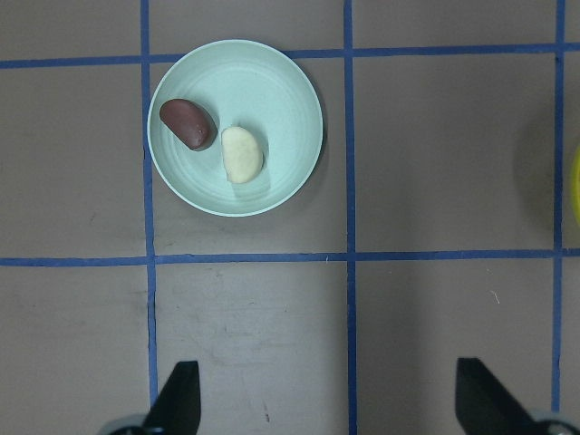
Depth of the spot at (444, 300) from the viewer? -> 500 millimetres
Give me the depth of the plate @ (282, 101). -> 496 millimetres
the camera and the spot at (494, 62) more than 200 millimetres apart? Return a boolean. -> True
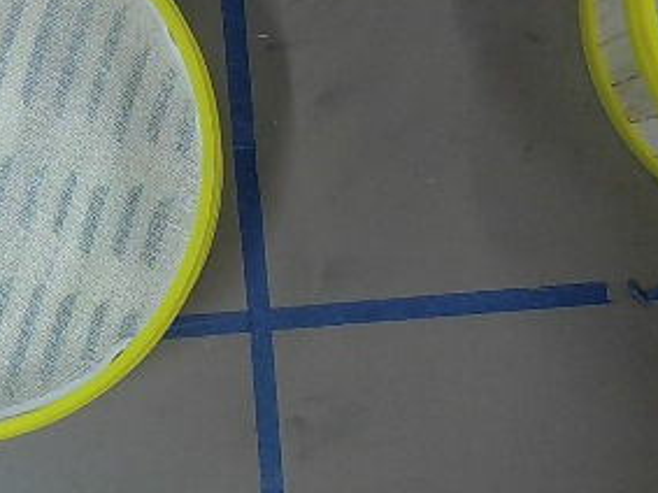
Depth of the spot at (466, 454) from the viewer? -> 485 millimetres
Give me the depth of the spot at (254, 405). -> 476 millimetres
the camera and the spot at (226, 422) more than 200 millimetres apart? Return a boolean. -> True
